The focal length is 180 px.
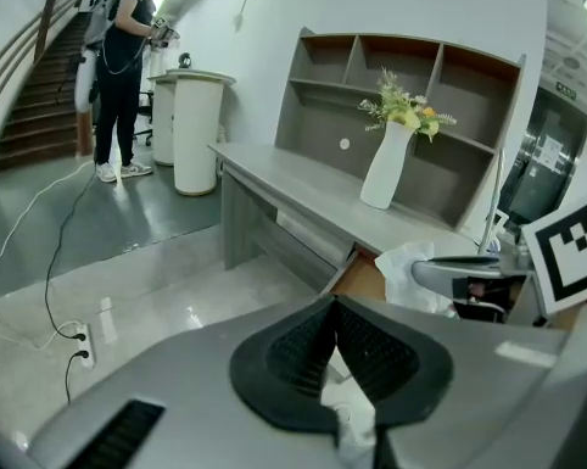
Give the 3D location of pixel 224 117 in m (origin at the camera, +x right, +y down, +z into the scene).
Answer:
(-0.595, -0.920, 1.302)

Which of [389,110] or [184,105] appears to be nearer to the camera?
[389,110]

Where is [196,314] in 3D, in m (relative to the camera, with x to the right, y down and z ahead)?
(-0.475, 0.395, 0.858)

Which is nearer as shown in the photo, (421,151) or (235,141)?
(421,151)

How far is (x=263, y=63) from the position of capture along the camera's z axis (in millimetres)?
880

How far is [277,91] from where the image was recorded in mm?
882

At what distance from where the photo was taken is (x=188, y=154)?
993 mm

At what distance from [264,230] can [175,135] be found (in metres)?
0.786

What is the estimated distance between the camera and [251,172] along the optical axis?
510 millimetres

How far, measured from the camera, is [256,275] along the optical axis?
1.110 m

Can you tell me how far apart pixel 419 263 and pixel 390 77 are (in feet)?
1.405

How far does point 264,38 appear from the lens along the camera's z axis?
0.801 metres

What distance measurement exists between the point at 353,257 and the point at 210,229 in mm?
789

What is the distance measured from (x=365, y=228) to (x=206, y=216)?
0.917 meters

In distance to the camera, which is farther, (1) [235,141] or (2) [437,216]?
(1) [235,141]

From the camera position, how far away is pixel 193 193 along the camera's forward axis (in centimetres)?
113.3

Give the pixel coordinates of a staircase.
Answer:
[51, 101]

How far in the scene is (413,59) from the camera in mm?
379
